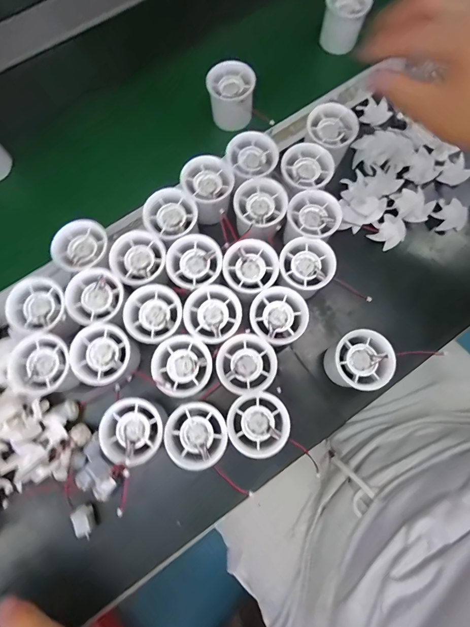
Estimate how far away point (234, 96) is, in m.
0.396
